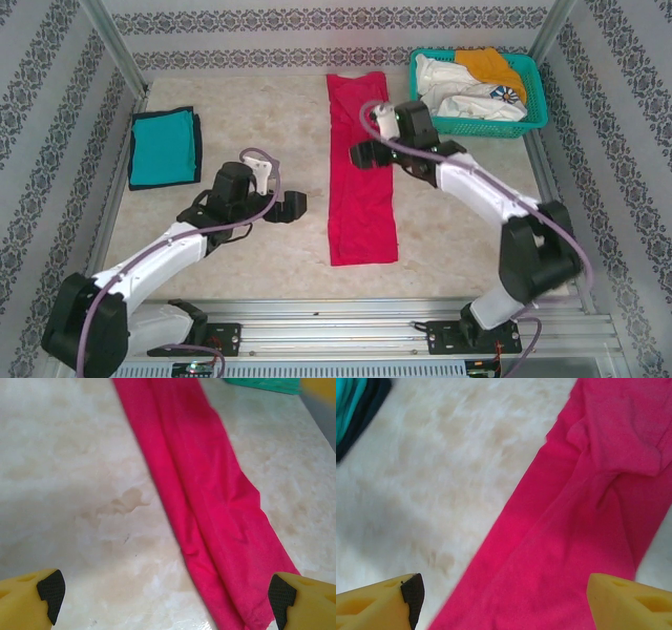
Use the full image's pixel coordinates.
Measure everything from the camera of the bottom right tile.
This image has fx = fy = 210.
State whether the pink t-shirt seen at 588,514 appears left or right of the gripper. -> The answer is right.
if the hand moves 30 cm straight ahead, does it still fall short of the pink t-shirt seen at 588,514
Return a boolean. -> false
